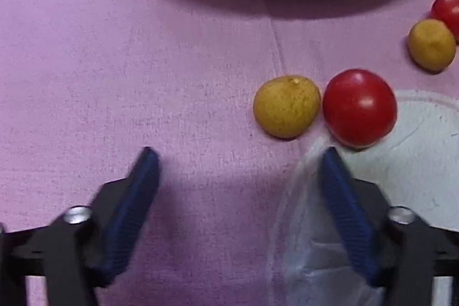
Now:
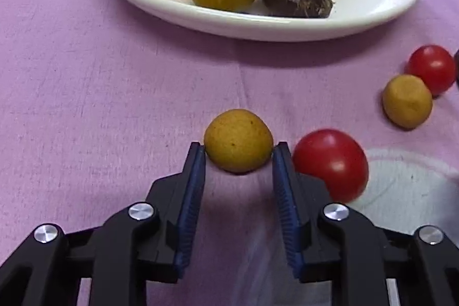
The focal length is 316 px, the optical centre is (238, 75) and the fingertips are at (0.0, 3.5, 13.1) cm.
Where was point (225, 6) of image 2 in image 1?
out of view
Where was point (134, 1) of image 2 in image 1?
out of view
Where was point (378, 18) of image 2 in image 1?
out of view
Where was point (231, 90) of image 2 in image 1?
[264, 41]
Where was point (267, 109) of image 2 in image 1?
[299, 56]
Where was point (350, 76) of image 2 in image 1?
[375, 23]
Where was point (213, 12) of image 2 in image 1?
out of view
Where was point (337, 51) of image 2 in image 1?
[362, 1]
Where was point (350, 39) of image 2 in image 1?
out of view
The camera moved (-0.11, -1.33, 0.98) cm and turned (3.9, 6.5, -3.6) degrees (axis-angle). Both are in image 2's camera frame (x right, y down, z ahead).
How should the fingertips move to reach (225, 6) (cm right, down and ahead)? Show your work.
Match in image 1: out of view, so can't triangulate
Depth ≈ 15.7 cm
Right of the camera = (x - centre x) * depth / focal length = (225 - 238) * 15.7 / 316 = -0.6 cm
Down from the camera = (y - centre y) * depth / focal length = (6 - 75) * 15.7 / 316 = -3.4 cm
From the fingertips = (right, down, depth) - fingertips = (-0.6, -3.4, 15.7) - (0.0, 3.5, 13.1) = (-0.6, -6.9, 2.6) cm
Would the fingertips close on that exact spot? no
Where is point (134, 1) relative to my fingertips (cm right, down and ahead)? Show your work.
Match in image 1: out of view, so can't triangulate
Depth ≈ 14.4 cm
Right of the camera ≈ -5.0 cm
Down from the camera ≈ -3.6 cm
From the fingertips = (right, down, depth) - fingertips = (-5.0, -3.6, 14.4) - (0.0, 3.5, 13.1) = (-5.0, -7.1, 1.3) cm
Would the fingertips close on that exact spot? no
